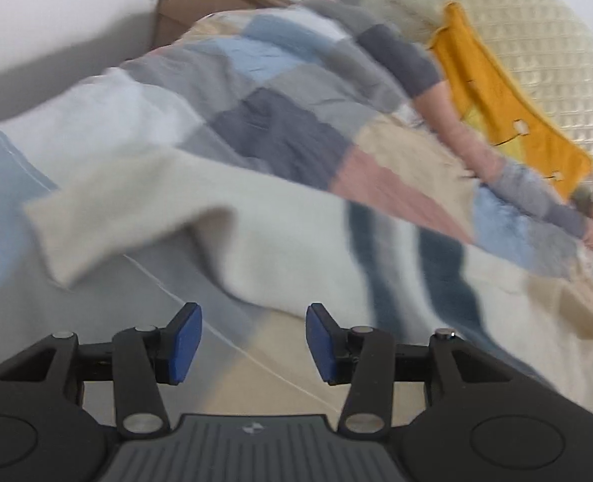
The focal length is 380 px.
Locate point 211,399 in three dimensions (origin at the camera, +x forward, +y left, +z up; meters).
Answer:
(0.241, 0.056, -0.111)

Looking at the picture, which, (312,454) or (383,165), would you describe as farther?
(383,165)

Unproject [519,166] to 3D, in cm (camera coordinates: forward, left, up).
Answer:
(75.4, -52.2, 16.4)

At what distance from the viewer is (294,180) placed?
42.0 centimetres

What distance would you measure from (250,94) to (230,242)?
292mm

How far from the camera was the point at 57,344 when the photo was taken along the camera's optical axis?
8.1cm

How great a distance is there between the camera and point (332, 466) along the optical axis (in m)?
0.05

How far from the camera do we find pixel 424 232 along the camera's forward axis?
0.45 meters

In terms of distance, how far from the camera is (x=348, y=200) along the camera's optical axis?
1.368 ft

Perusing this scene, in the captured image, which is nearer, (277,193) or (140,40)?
(277,193)

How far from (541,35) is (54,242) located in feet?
4.20

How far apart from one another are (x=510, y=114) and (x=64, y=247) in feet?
3.47

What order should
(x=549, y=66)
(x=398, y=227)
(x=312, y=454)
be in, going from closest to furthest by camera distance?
(x=312, y=454) → (x=398, y=227) → (x=549, y=66)

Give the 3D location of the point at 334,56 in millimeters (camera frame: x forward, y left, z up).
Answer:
(642, -78, 339)

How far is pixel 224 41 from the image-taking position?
1.868 ft

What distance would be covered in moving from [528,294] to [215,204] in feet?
1.66

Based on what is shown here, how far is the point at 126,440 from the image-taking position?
0.179 ft

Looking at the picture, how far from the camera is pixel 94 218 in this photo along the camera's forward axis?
273 mm

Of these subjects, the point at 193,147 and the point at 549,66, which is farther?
the point at 549,66

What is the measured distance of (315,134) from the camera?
1.682ft

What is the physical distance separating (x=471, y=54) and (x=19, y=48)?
1.14 metres

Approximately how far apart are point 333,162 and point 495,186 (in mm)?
435

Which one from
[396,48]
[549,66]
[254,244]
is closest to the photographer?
[254,244]
